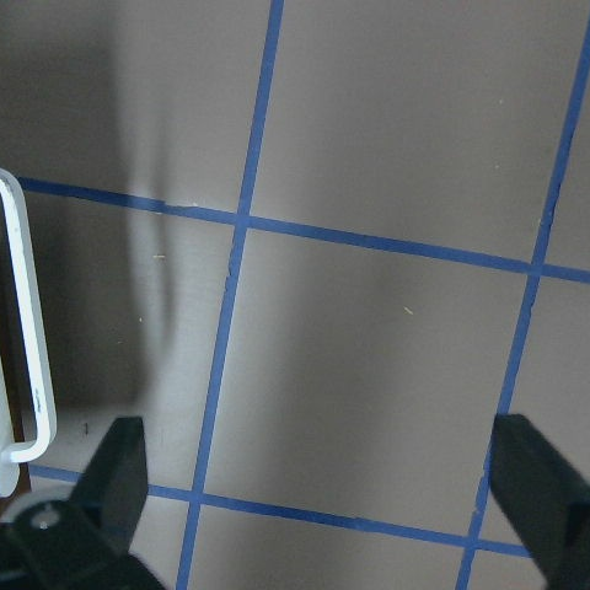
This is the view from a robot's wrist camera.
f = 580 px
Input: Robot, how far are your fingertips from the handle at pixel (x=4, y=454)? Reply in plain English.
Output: 0.236 metres away.
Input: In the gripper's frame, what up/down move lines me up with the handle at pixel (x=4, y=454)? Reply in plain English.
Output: Shift 0.084 metres down.
